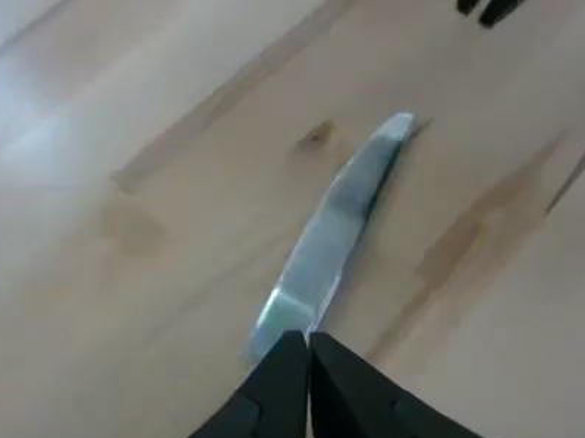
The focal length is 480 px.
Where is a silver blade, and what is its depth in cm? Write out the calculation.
Location: (310, 279)
Edge pixels: (307, 224), (353, 247)
Size in the image = sqrt((353 - 307)**2 + (247 - 224)**2) = 51 px
Real size ~ 1.8 cm
Distance from the camera = focal length * real size / size in the image = 480 * 1.8 / 51 = 16.9 cm
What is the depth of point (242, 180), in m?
0.182
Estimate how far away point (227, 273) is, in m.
0.167
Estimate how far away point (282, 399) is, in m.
0.071
